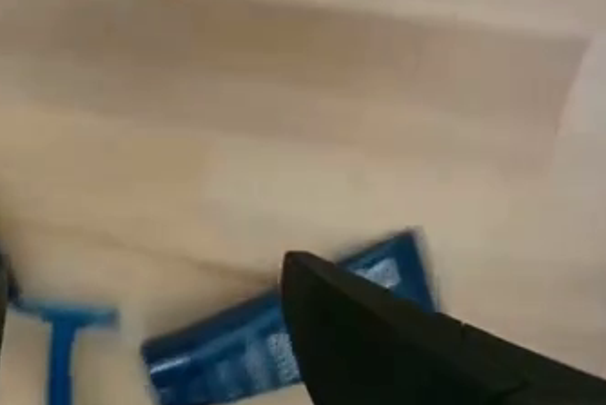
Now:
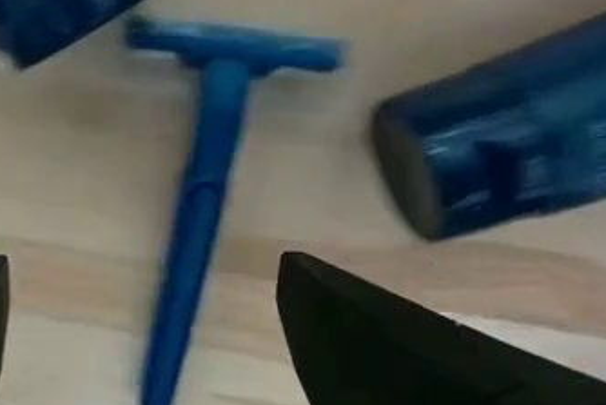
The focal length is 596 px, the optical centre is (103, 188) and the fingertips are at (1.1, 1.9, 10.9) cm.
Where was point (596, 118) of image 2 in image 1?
[220, 360]
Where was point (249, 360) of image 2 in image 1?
out of view
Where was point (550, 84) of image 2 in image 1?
[201, 342]
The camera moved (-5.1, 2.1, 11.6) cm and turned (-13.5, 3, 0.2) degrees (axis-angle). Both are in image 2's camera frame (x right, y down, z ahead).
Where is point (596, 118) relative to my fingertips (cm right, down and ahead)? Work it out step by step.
In image 1: (220, 360)
Lens distortion: small
With the camera's turn undone = (220, 360) rotated by (13.5, -3, -0.2) degrees = (184, 214)
Disparity in x = 184 − 596 = -412 px
Pixels from centre = 184 − 103 = 81 px
Depth = (focal length × move right − pixels from centre × move ahead) ÷ disparity = (596 × (-5.1) − 81 × 11.6) ÷ (-412) = (-3039.6 − 939.6) ÷ (-412) = -3979.2 ÷ (-412) = 9.7 cm
Right of the camera = (x − centre x) × depth ÷ focal length = (596 − 103) × 9.7 ÷ 596 = 8.0 cm
Down from the camera = (y − centre y) × depth ÷ focal length = (118 − 188) × 9.7 ÷ 596 = -1.1 cm
Offset = (right, down, depth) − fingertips = (8.0, -1.1, 9.7) − (1.1, 1.9, 10.9) = (6.9, -3.0, -1.2) cm
Between the fingers? no
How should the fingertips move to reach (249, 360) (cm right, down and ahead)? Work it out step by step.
In image 1: out of view, so can't triangulate
Estimated depth ≈ 16.6 cm
Right of the camera = (x − centre x) × depth ÷ focal length = (249 − 103) × 16.6 ÷ 596 = 4.1 cm
Down from the camera = (y − centre y) × depth ÷ focal length = (360 − 188) × 16.6 ÷ 596 = 4.8 cm
Offset = (right, down, depth) − fingertips = (4.1, 4.8, 16.6) − (1.1, 1.9, 10.9) = (3.0, 2.9, 5.7) cm
Between the fingers? no
